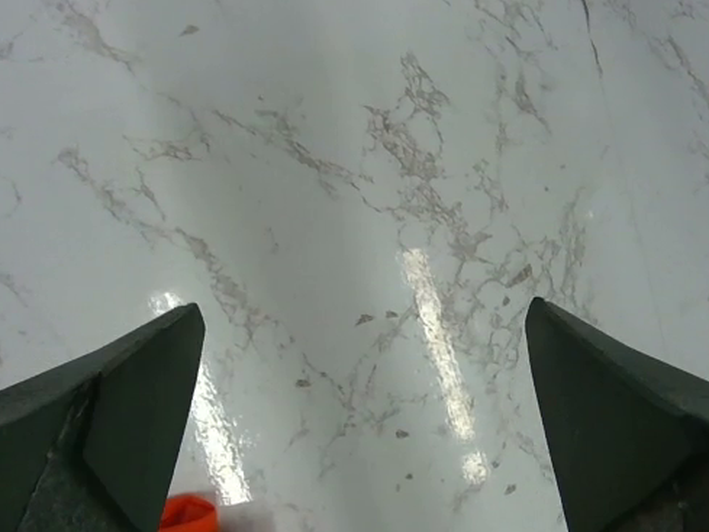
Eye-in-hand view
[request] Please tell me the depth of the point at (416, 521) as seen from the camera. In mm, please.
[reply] Estimated at 434mm.
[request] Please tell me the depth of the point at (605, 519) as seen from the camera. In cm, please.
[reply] The point at (605, 519) sits about 10.1cm away.
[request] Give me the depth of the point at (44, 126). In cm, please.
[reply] The point at (44, 126) sits about 35.5cm away.
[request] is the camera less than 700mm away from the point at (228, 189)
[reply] yes
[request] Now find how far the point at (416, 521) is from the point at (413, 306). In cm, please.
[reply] About 16.4cm, straight-line.
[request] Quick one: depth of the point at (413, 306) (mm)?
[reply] Looks like 420mm.
